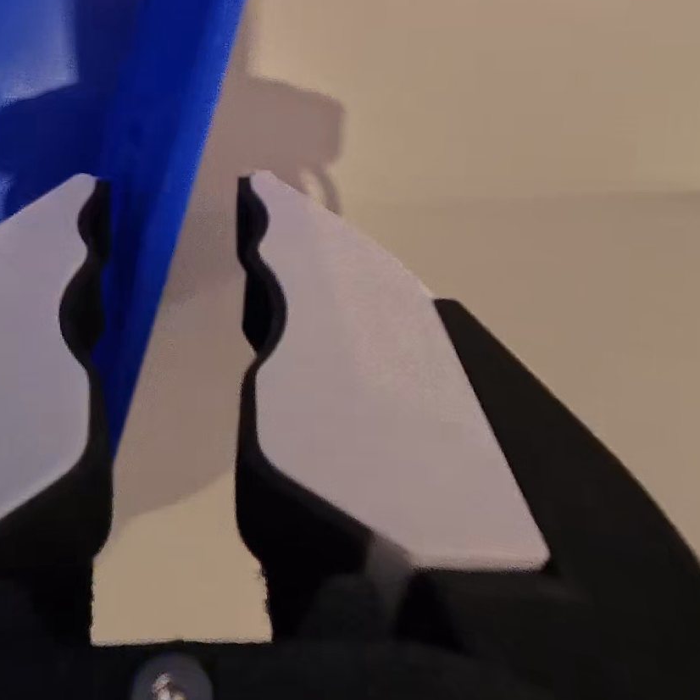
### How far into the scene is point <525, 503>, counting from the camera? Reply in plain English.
Maybe 7.9 cm.

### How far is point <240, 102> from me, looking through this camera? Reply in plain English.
The camera is 18.5 cm from point <240, 102>.

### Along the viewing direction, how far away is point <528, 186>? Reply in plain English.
The camera is 22.0 cm from point <528, 186>.

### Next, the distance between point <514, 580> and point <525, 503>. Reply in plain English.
It comes to 0.9 cm.

